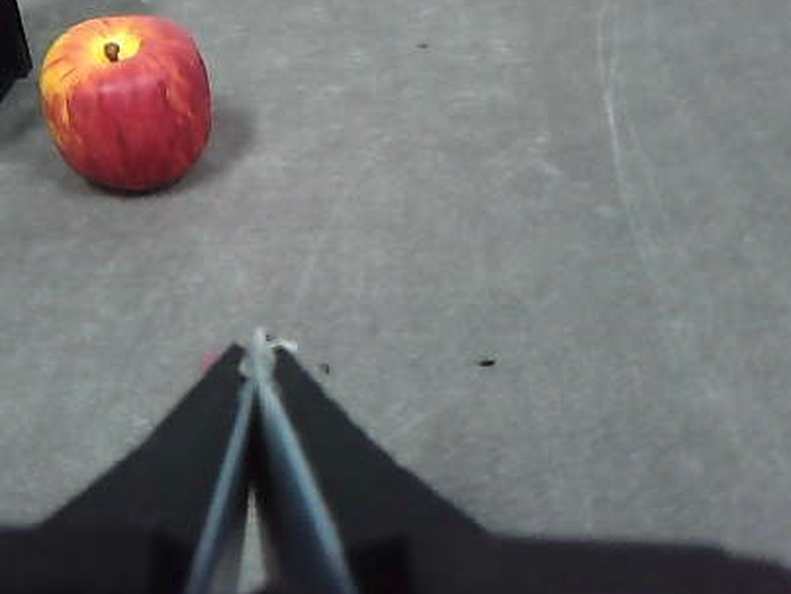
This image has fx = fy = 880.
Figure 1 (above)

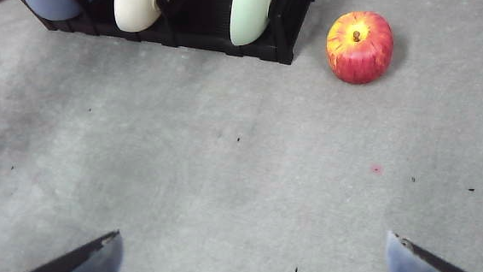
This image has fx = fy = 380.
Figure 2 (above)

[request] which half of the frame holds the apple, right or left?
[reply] right
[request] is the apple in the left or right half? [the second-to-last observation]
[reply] left
